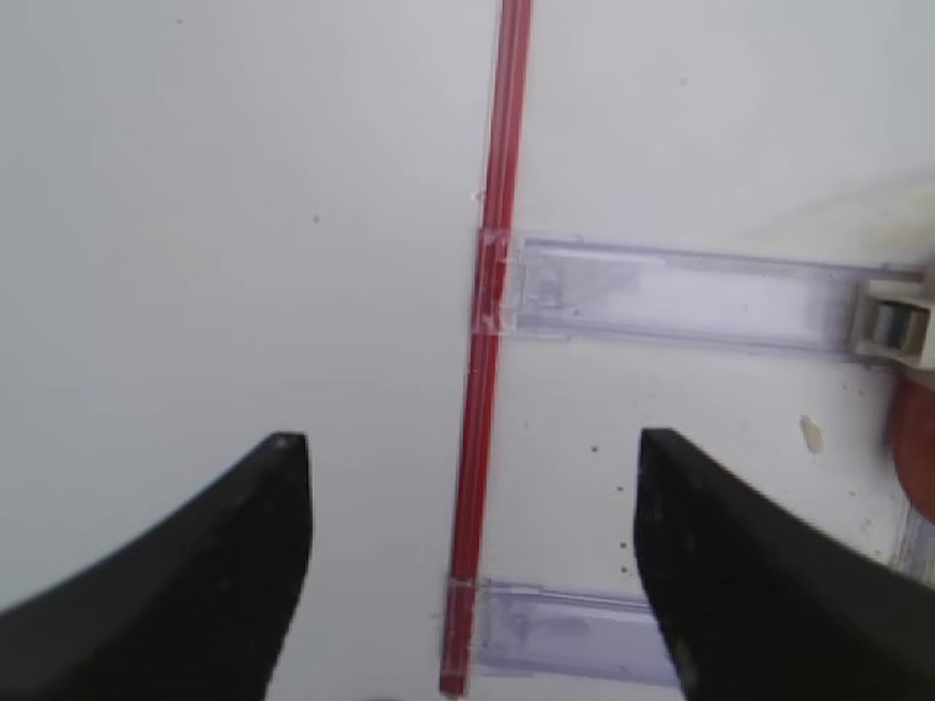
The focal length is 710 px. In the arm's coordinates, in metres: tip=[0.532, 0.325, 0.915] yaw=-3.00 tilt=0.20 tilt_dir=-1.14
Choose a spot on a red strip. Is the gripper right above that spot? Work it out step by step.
Red strip: pixel (490, 352)
Going straight down, the gripper lands at: (491, 322)
Offset right in the picture ≈ -0.001 m
Offset up in the picture ≈ -0.011 m
Picture right, in the arm's axes = (cos(yaw), sin(yaw)) = (cos(-3.00), sin(-3.00)) = (-0.990, -0.141)
Picture up, in the arm's axes = (-sin(yaw), cos(yaw)) = (0.141, -0.990)
Move = offset right × picture right + offset up × picture up = -0.001 × (-0.990, -0.141) + (-0.011) × (0.141, -0.990) = (-0.001, 0.011) m
Target = tip + move = (0.532, 0.325) + (-0.001, 0.011) = (0.531, 0.336) m
Distance to move = √((-0.001)² + 0.011²) = 0.011 m
Lined up (within 0.02 m)? 0.011 < 0.02, so yes
